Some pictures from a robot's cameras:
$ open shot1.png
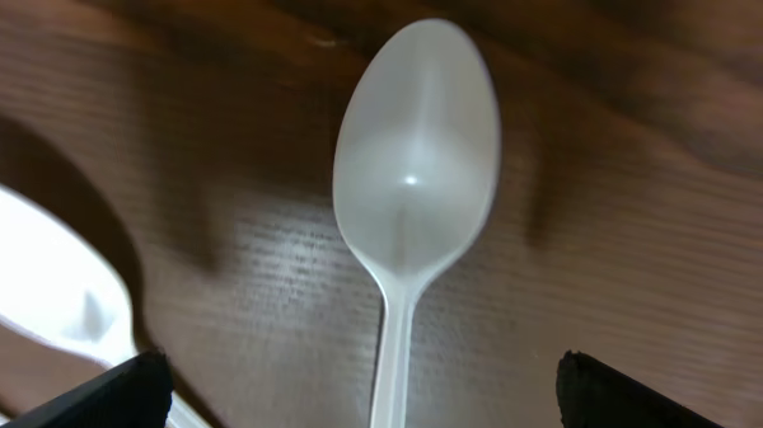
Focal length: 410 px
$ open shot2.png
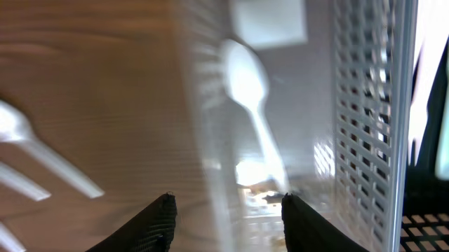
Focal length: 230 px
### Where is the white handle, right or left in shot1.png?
left

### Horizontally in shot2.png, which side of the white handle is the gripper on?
right

